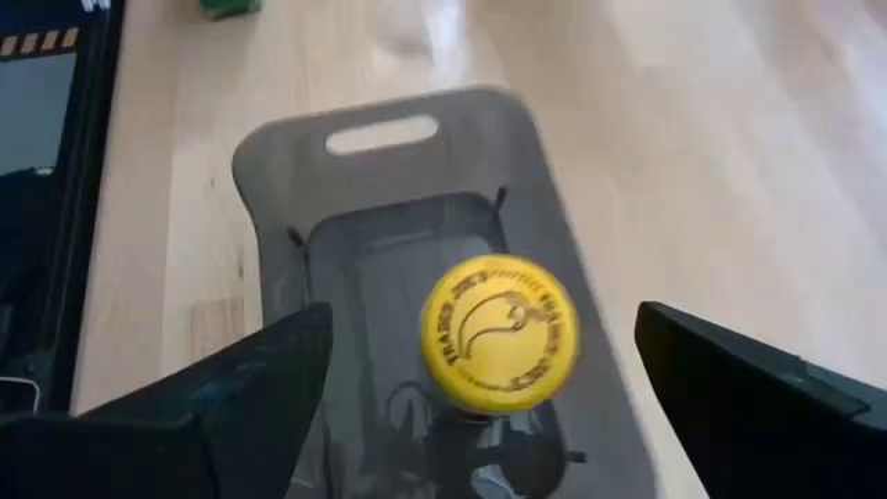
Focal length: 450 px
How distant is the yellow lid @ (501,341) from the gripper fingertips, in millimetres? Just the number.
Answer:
27
